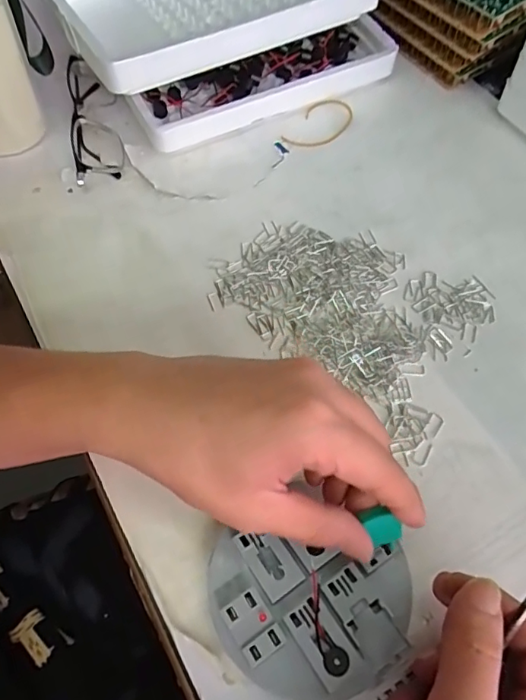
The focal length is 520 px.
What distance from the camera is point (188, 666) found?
25.7 centimetres

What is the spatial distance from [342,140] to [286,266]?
152mm

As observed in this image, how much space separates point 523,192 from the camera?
412 millimetres

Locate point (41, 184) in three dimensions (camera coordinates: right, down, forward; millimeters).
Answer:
(-179, -134, 419)

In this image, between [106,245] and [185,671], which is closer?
[185,671]

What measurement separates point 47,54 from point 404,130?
0.311 m

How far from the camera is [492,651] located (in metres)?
0.200

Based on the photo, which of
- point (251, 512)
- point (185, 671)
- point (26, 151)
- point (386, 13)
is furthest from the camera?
point (386, 13)

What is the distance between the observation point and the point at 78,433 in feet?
0.772

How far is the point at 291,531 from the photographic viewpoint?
232 millimetres

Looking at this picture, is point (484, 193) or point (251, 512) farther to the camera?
point (484, 193)

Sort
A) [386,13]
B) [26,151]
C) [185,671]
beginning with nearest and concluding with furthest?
[185,671] → [26,151] → [386,13]

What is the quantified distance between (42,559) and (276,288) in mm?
257

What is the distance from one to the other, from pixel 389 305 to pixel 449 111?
22.5cm

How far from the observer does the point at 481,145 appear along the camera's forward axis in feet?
1.454

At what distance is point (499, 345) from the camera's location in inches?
13.95

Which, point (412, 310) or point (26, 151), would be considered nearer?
point (412, 310)

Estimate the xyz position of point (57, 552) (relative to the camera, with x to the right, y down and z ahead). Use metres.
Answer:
(-0.148, 0.146, 0.374)

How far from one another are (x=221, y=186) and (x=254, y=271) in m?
0.091

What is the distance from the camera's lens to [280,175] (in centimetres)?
43.1

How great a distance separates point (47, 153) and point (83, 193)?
2.36 inches

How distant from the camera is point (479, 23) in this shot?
42.1 cm

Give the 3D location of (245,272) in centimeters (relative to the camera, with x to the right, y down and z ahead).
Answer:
(-1.3, -5.7, 38.0)
